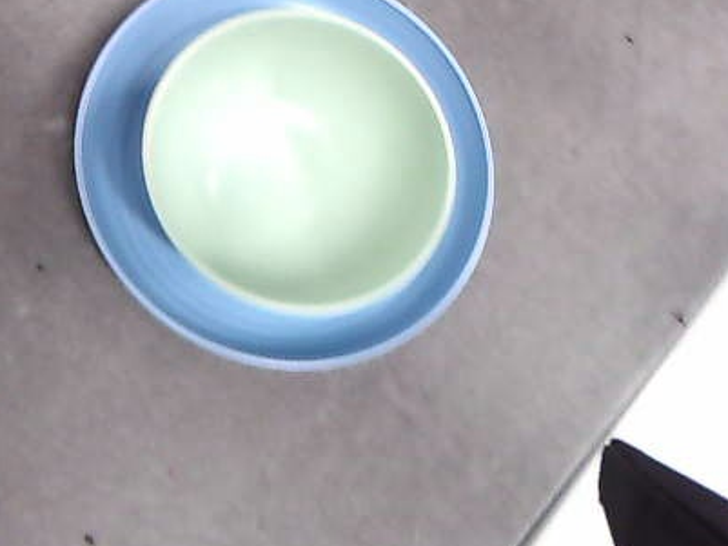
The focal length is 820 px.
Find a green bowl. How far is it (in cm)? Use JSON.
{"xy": [298, 151], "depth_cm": 40.5}
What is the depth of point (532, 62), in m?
0.458
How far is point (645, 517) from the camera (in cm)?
10.6
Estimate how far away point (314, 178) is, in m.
0.404
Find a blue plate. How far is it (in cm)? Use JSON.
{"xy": [251, 332], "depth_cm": 38.0}
